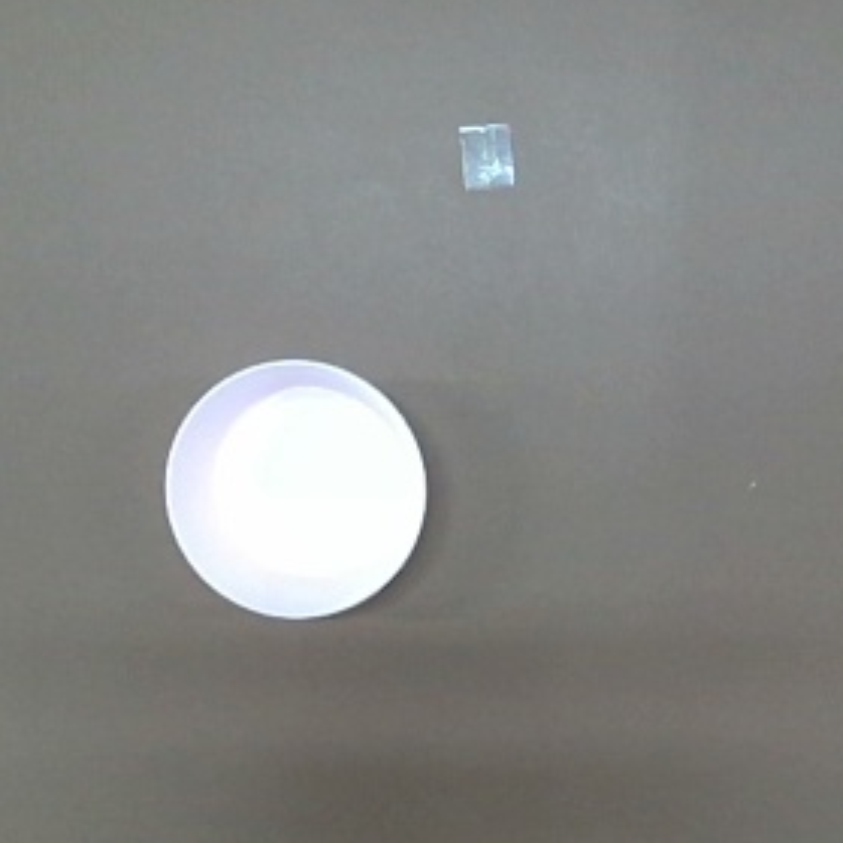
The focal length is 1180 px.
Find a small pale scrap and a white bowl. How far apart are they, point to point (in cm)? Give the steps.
Small pale scrap: at (487, 143), depth ≈ 54.6 cm
White bowl: at (291, 460), depth ≈ 55.9 cm
Offset in the image plane ≈ 17.5 cm
Depth offset = 55.9 − 54.6 = 1.3 cm
Total distance = √(offset in the image plane² + depth offset²) = √(17.5² + 1.3²) = 17.5 cm
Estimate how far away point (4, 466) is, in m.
0.562
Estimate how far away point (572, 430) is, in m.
0.563
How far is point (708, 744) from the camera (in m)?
0.579
